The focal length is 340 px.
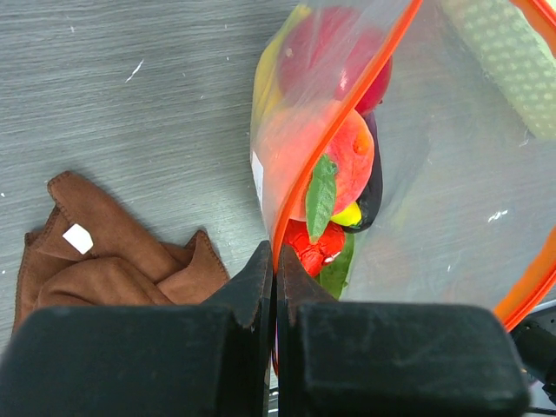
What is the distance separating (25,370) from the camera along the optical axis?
0.031 meters

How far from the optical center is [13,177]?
296 mm

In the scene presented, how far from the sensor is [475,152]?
40.5 centimetres

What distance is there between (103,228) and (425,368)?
32.5 centimetres

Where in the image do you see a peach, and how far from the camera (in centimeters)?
[346, 161], 19.2 centimeters

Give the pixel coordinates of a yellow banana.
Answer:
[271, 74]

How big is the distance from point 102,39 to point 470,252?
0.471 meters

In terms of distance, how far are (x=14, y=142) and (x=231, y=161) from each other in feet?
0.616

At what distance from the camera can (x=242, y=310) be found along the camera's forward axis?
0.255 feet

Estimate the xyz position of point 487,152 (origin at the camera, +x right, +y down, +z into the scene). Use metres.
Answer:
(0.254, -0.070, 0.409)

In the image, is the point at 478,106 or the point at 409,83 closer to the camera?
the point at 409,83

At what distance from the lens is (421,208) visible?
40.5 centimetres

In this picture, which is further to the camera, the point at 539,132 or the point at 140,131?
the point at 539,132

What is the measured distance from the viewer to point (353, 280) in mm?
405

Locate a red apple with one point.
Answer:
(334, 48)

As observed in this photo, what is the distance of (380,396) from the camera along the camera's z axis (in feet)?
0.098

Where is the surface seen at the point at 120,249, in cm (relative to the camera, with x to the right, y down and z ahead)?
(-14.6, 3.7, 31.3)

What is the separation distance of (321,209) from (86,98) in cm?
24.1

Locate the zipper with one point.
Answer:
[528, 280]

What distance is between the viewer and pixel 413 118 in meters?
0.375

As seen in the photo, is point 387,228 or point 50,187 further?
point 387,228
